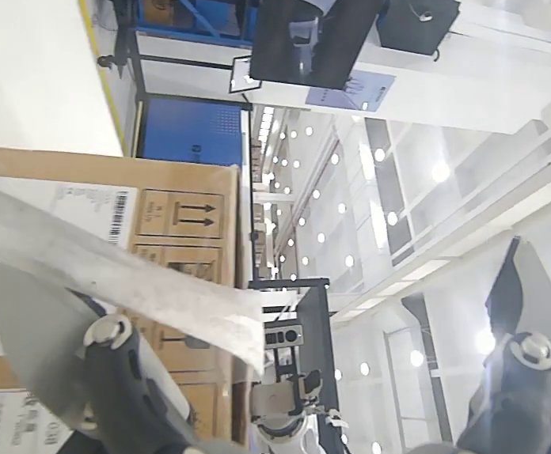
farther target (point x=320, y=75, the box at x=175, y=213) ... point x=320, y=75
the box at x=175, y=213 to point x=334, y=165 dist ... 6.54 metres
measured distance point x=503, y=236 to point x=408, y=346 ... 2.26 metres
depth of point x=334, y=165 ... 6.60 metres
viewer distance to point x=283, y=10 ... 2.57 metres
depth at point x=75, y=358 ... 0.09 metres
